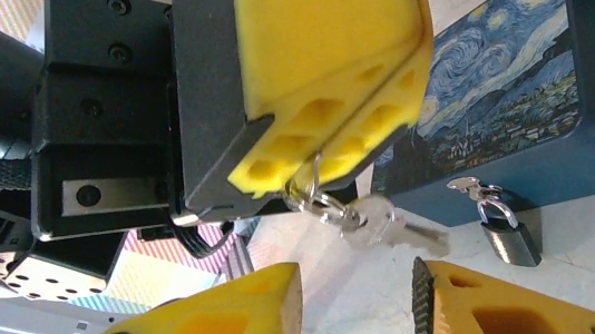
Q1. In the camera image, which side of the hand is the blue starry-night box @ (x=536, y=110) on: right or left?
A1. Right.

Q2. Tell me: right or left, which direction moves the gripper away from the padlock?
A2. Left.

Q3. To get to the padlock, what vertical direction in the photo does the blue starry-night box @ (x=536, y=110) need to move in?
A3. Down.

